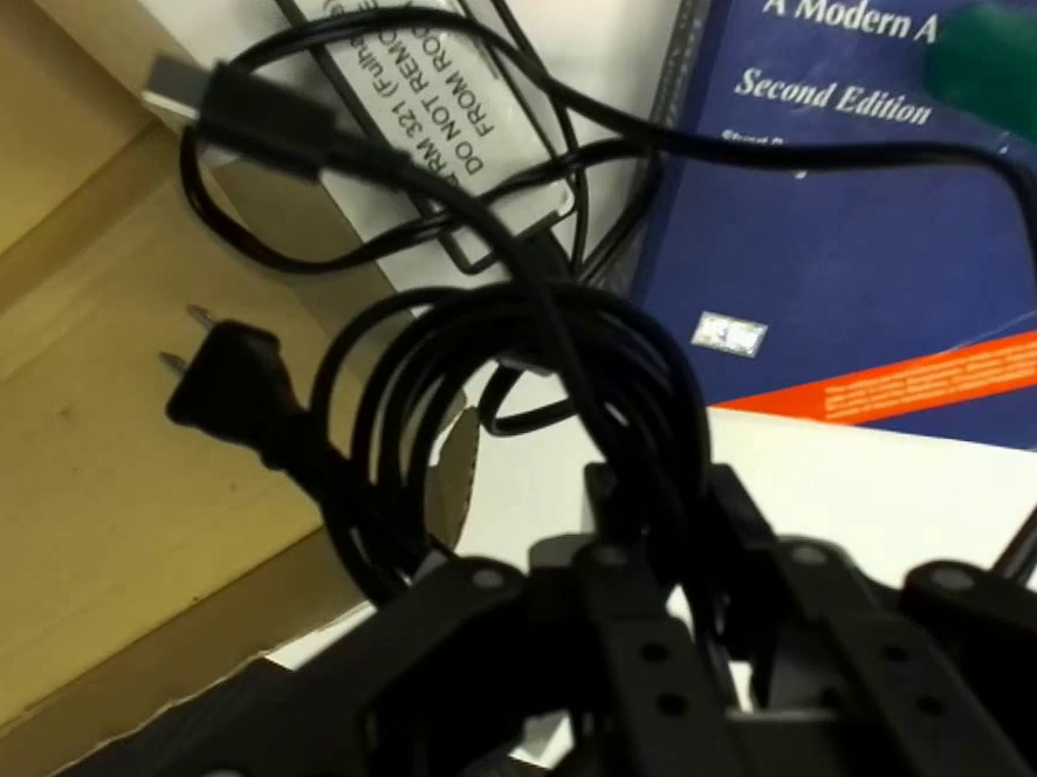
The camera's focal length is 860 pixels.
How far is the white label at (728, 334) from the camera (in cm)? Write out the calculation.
True size ≈ 2.5 cm
Edge pixels: (697, 327), (761, 342)
Size in pixels = sqrt((761 - 697)^2 + (342 - 327)^2) = 66 px
Distance = focal length * true size / size in pixels = 860 * 2.5 / 66 = 32.6 cm
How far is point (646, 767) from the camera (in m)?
0.078
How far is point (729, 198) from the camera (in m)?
0.287
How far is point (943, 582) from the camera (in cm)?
11.9
